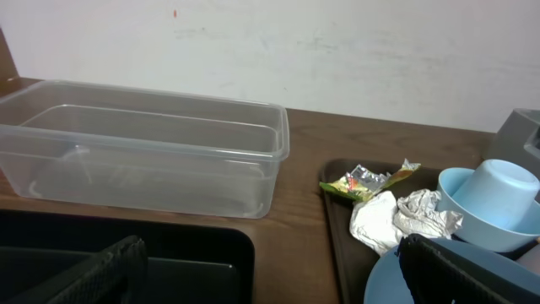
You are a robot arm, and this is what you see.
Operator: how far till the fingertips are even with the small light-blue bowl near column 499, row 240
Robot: around 155 millimetres
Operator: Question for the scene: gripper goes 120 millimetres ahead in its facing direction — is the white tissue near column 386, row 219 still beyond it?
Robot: yes
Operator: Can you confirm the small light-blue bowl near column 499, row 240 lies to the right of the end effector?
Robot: yes
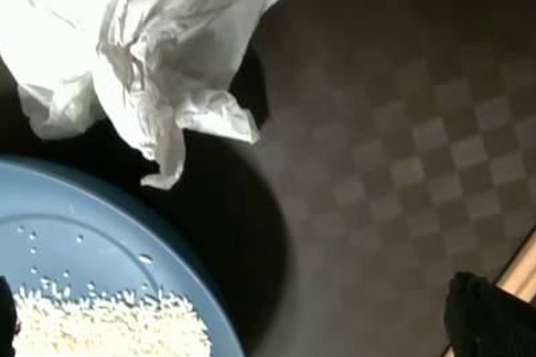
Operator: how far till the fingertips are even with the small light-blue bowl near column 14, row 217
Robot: around 102 millimetres
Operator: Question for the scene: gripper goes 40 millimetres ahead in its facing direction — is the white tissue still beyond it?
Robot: yes
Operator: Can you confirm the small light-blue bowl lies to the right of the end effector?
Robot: no
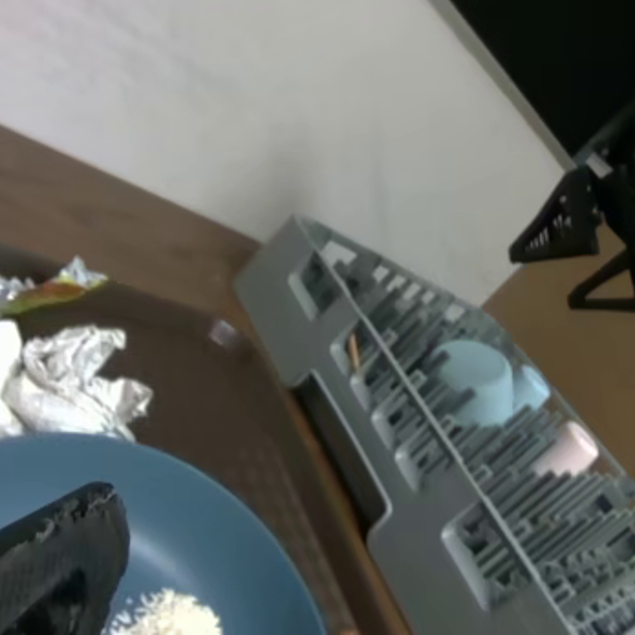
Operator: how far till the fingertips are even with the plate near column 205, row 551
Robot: around 149 millimetres
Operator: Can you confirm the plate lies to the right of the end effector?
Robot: no
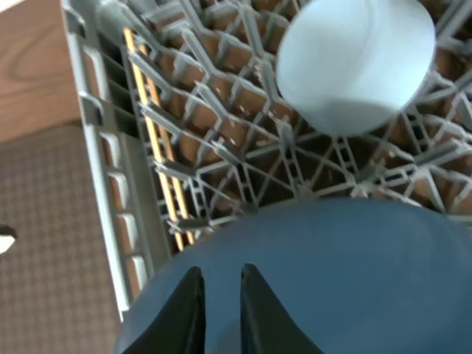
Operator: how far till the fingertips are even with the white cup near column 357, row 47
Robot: around 157 millimetres
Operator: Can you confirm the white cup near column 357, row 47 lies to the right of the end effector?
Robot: yes
